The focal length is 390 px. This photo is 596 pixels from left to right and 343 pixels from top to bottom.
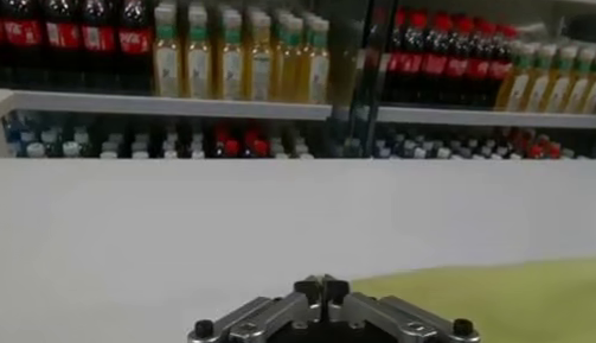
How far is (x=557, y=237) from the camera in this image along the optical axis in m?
0.397

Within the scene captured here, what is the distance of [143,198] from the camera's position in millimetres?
369

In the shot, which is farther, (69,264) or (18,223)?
(18,223)

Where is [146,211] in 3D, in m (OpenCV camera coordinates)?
(-0.137, 0.036, 0.349)

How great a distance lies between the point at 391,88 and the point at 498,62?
326 millimetres

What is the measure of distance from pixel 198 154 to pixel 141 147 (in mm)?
151

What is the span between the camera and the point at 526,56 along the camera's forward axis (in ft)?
3.717

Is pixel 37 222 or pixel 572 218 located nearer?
pixel 37 222

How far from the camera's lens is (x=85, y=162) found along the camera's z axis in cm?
41.8

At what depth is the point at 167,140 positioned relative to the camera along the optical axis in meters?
1.078

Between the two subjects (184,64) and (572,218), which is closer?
(572,218)

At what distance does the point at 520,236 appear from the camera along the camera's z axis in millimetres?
390

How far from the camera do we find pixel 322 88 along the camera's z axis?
39.85 inches

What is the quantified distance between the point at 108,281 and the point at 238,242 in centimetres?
10.3

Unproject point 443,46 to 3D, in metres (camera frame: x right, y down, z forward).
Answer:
(0.389, -0.330, 1.058)

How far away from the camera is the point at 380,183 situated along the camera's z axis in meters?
0.460

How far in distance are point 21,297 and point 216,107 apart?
0.728m

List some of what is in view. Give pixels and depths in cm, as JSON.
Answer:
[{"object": "cloth", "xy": [557, 322], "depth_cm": 27.9}]
